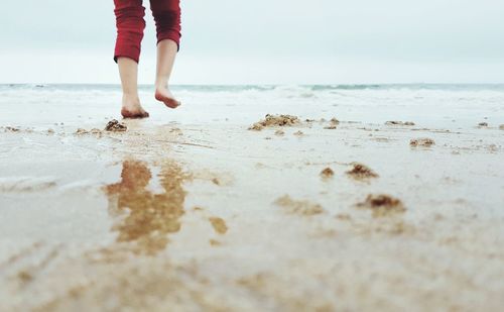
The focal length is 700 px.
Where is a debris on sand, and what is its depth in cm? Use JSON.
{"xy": [382, 205], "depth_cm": 97.2}
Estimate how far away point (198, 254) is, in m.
0.794
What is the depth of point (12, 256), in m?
0.789
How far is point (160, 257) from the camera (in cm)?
78.5
